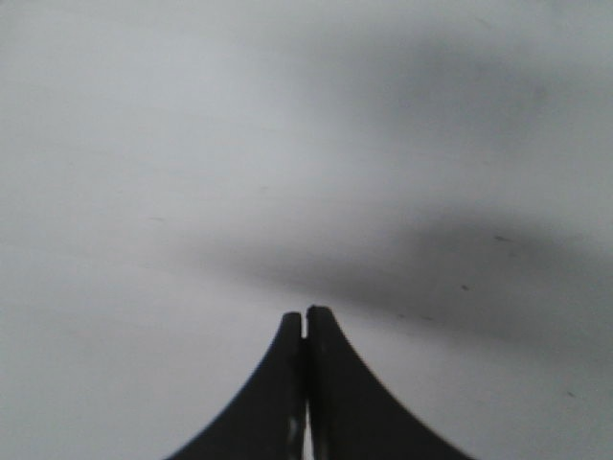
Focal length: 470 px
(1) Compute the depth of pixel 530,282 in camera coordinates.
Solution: ~21.7 centimetres
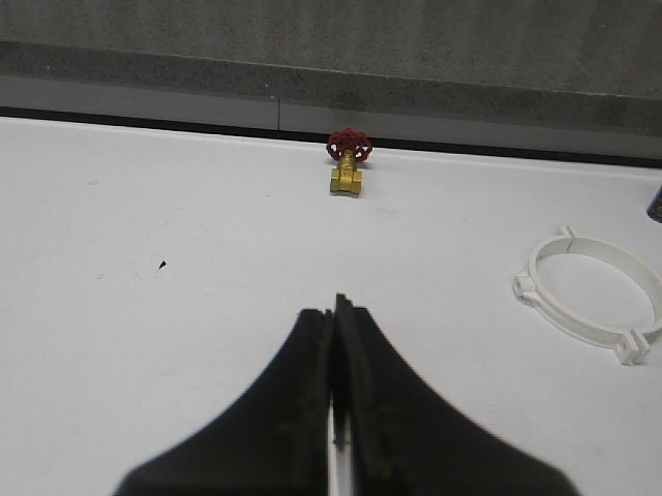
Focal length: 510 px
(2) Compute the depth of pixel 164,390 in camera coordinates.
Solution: ~36.4 centimetres
